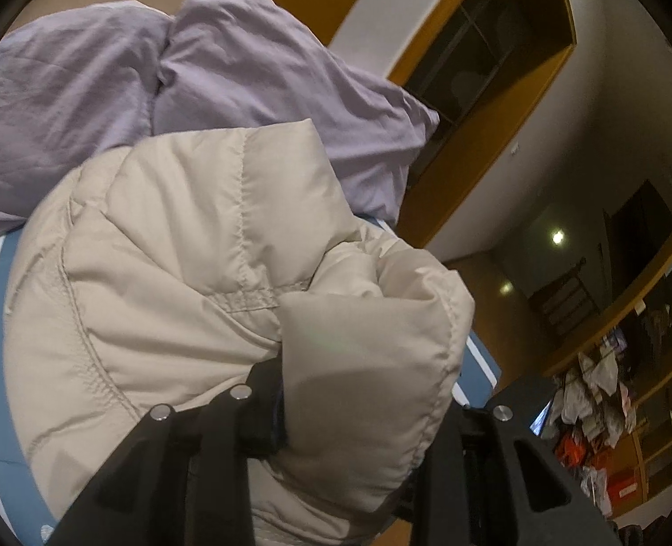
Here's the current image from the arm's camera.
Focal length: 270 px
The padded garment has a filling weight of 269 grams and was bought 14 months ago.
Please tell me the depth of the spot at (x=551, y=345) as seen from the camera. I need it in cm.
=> 301.0
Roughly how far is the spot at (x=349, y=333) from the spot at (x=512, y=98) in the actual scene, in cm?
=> 165.7
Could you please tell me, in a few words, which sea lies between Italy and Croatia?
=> The Adriatic Sea
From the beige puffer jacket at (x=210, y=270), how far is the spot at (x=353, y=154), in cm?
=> 42.4
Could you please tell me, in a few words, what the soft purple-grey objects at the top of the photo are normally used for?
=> Resting one's head
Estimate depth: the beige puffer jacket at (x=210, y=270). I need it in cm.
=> 13.3
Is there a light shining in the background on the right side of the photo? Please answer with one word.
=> Yes
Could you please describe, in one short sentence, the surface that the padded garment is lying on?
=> It is lying on a blue surface with white markings, which looks like bedding.
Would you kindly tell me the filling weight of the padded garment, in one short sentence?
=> The filling weight of the padded garment is 269 grams.
